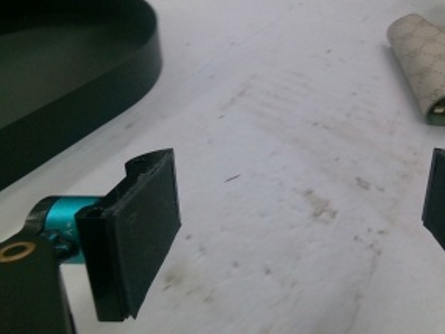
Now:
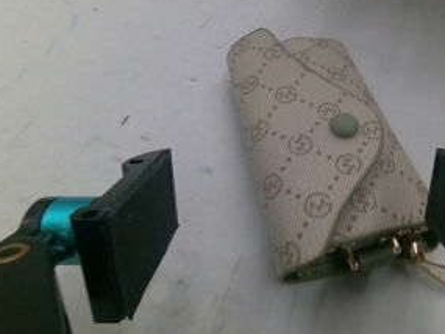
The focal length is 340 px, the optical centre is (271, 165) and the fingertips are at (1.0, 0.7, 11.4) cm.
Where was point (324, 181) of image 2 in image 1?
out of view
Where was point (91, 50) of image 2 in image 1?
[303, 21]
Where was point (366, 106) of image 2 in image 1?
out of view
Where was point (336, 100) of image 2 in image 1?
out of view
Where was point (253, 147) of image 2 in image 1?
[411, 60]
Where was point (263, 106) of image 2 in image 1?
[416, 44]
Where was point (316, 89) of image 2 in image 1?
out of view
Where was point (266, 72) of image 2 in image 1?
[417, 31]
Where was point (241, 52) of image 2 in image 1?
[400, 24]
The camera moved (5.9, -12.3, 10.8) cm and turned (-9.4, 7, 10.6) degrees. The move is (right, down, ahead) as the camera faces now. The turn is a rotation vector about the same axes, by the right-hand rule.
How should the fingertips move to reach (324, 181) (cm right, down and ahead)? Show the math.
Same point in image 1: out of view, so can't triangulate
Depth ≈ 10.9 cm
Right of the camera = (x - centre x) * depth / focal length = (324 - 271) * 10.9 / 340 = 1.7 cm
Down from the camera = (y - centre y) * depth / focal length = (181 - 165) * 10.9 / 340 = 0.5 cm
Offset = (right, down, depth) - fingertips = (1.7, 0.5, 10.9) - (1.0, 0.7, 11.4) = (0.7, -0.2, -0.5) cm
Would the fingertips close on that exact spot? yes
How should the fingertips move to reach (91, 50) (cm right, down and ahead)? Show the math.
Same point in image 1: (303, 21)
Lens distortion: small
Without the rotation = (303, 21) rotated by (9.4, -7, -10.6) degrees = (228, -50)
Parallax in x = 228 - 91 = 137 px
Pixels from centre = 228 - 271 = -43 px
Depth = (focal length * move right - pixels from centre * move ahead) / parallax = (340 * 5.9 - (-43) * 10.8) / 137 = (2006 - (-464.4)) / 137 = 2470.4 / 137 = 18.0 cm
Right of the camera = (x - centre x) * depth / focal length = (91 - 271) * 18.0 / 340 = -9.5 cm
Down from the camera = (y - centre y) * depth / focal length = (50 - 165) * 18.0 / 340 = -6.1 cm
Offset = (right, down, depth) - fingertips = (-9.5, -6.1, 18.0) - (1.0, 0.7, 11.4) = (-10.5, -6.8, 6.6) cm
Would the fingertips close on that exact spot? no
